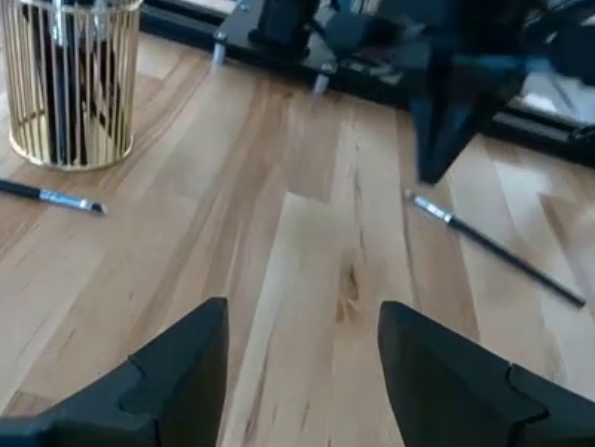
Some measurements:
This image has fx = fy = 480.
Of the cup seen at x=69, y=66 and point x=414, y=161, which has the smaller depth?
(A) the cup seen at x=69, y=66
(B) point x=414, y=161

(A)

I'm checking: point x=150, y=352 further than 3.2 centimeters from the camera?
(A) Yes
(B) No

(A)

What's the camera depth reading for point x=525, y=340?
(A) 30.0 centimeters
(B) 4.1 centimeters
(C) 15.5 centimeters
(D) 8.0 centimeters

(A)

